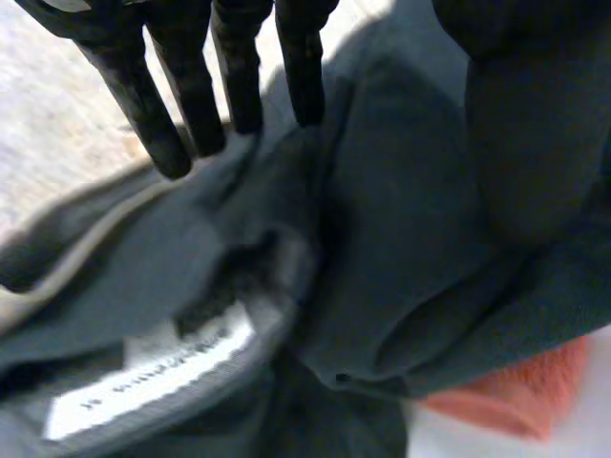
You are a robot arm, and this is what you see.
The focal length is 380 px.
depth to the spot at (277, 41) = 20.1 in.
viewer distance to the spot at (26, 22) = 16.2 in.
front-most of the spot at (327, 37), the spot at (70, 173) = The spot at (70, 173).
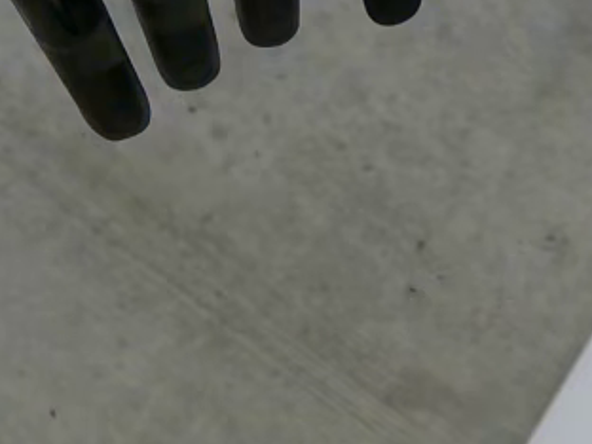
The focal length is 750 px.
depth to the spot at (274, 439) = 22.4 in.
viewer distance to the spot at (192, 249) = 23.7 in.
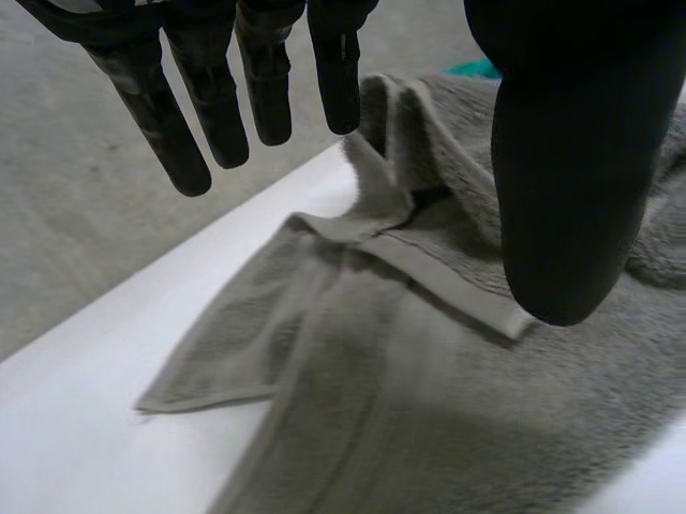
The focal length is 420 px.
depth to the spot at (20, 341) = 21.2 in.
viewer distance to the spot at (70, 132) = 21.9 in.
